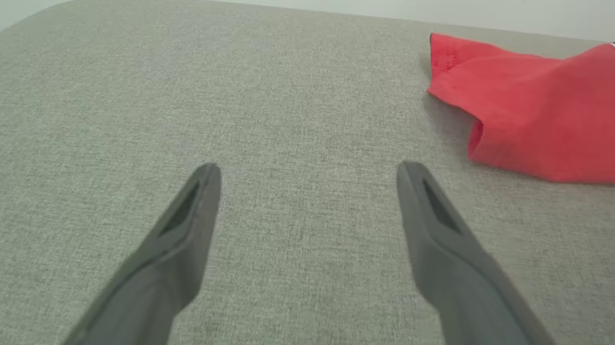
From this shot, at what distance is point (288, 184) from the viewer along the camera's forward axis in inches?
9.31

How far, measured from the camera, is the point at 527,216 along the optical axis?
0.756 ft

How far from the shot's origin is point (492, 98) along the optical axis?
0.265 metres

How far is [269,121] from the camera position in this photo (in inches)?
10.87

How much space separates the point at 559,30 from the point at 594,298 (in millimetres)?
558

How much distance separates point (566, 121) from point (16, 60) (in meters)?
0.406

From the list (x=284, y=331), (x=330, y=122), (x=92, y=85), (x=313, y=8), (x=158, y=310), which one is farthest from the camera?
(x=313, y=8)

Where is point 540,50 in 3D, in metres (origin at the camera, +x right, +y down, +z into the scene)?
(0.217, -0.113, 0.397)

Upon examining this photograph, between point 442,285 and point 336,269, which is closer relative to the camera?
point 442,285

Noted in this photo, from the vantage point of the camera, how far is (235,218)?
220 millimetres

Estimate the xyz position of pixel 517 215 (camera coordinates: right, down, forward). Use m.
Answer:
(0.112, 0.023, 0.230)

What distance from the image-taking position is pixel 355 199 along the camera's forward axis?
23.2 cm

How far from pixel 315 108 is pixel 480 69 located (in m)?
0.115

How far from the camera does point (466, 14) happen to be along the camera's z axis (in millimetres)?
624

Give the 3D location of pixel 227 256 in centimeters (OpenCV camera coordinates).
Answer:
(-3.8, 4.0, 20.5)

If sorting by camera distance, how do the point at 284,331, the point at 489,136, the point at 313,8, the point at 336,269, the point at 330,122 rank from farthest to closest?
the point at 313,8
the point at 330,122
the point at 489,136
the point at 336,269
the point at 284,331

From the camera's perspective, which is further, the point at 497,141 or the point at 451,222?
the point at 497,141

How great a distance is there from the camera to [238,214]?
221 millimetres

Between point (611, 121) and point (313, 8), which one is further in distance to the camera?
point (313, 8)

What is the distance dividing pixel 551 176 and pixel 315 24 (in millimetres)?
258

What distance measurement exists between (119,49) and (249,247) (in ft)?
0.783

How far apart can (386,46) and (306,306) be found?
261 millimetres

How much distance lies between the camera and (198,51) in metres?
0.350
